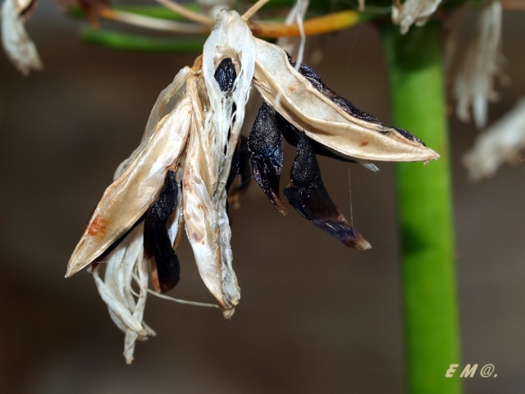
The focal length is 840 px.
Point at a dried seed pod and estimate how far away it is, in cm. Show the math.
Position in the image: (329, 112)
Edges: (255, 66), (427, 160)
Size in pixels = sqrt((427 - 255)**2 + (160 - 66)**2) = 196 px
Real size ~ 3.0 cm
Depth = focal length * real size / size in pixels = 840 * 3.0 / 196 = 12.9 cm
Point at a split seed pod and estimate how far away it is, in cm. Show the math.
Position in the image: (211, 167)
Edges: (96, 276), (322, 85)
Size in pixels = sqrt((322 - 96)**2 + (276 - 85)**2) = 296 px
Real size ~ 4.6 cm
Depth = focal length * real size / size in pixels = 840 * 4.6 / 296 = 13.1 cm
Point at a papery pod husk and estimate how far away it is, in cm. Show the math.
Position in the image: (134, 186)
Edges: (69, 275), (190, 101)
Size in pixels = sqrt((190 - 69)**2 + (275 - 101)**2) = 212 px
Real size ~ 3.2 cm
Depth = focal length * real size / size in pixels = 840 * 3.2 / 212 = 12.7 cm
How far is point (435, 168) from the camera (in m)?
0.184
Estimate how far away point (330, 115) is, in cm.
12.7
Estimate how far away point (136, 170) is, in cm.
12.8
